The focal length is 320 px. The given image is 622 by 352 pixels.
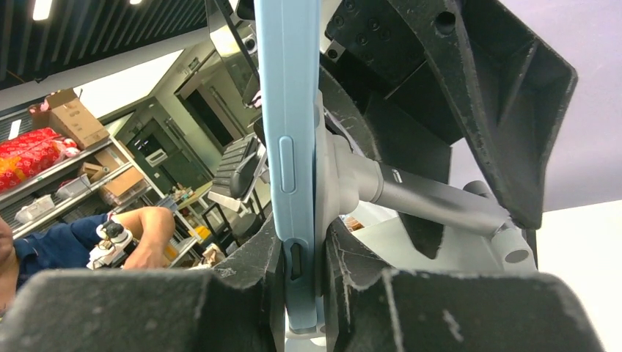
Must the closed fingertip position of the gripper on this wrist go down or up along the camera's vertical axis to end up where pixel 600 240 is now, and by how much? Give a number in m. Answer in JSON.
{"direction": "down", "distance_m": 0.079}

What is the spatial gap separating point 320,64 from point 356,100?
0.093ft

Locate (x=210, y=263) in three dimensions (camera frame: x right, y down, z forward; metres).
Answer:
(-0.874, 0.768, 2.804)

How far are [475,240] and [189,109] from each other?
213.37 inches

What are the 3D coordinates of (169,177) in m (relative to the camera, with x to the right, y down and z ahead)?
(-2.244, 0.001, 5.079)

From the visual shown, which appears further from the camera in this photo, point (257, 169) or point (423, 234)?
point (257, 169)

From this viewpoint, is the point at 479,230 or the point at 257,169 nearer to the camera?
the point at 479,230

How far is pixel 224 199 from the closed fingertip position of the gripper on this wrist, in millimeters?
624

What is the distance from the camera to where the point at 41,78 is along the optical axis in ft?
10.144

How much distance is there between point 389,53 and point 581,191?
0.632m

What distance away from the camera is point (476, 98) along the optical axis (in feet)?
0.382

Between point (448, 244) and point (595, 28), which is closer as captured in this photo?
point (448, 244)

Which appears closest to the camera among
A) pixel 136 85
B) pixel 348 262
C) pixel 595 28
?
pixel 348 262

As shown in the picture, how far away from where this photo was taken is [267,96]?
0.080m

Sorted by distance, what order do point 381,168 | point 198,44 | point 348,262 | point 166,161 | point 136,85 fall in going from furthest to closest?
point 166,161, point 198,44, point 136,85, point 381,168, point 348,262

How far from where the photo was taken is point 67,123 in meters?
2.791

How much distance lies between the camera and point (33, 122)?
2.845 meters

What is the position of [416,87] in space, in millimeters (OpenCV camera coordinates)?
(58, -48, 170)

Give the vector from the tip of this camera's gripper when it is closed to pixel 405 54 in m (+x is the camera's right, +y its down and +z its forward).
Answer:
(0.050, -0.079, 0.010)

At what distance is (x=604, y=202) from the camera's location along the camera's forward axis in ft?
1.709

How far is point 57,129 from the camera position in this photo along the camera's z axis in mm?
2842

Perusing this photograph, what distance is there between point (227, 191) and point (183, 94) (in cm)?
481.5

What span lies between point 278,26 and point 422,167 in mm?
121

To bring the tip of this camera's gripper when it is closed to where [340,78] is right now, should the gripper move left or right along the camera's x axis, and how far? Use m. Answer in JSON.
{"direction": "right", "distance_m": 0.019}

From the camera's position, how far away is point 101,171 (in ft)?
9.601

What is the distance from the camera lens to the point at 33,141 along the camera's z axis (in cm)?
266.4

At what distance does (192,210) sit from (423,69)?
4.670m
